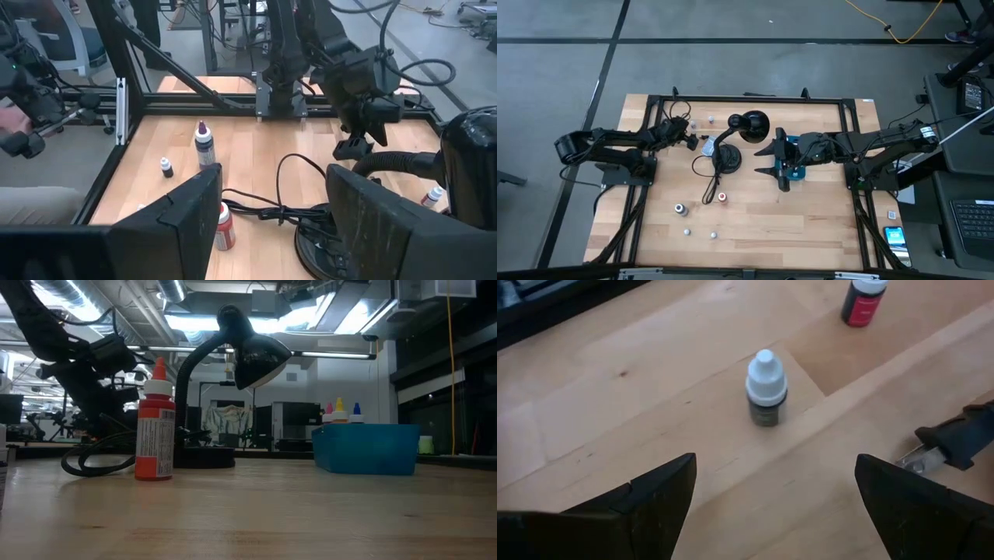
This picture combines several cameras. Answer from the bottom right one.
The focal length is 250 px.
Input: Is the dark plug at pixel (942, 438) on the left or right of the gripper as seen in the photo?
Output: right
